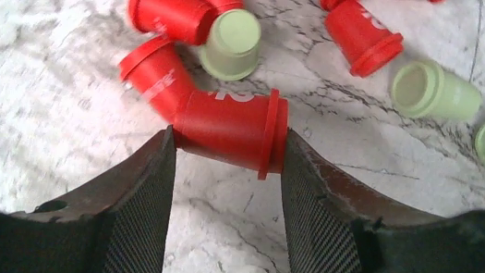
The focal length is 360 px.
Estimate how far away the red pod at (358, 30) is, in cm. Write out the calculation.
Physical size ≈ 4.5 cm
Endpoints: (339, 5), (383, 64)
Size in the image = √((383 - 339)² + (64 - 5)²) = 74 px
Depth = focal length × physical size / size in the image = 360 × 4.5 / 74 = 21.9 cm
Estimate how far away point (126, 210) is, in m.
0.077
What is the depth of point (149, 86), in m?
0.193
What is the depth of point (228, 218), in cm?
20.6
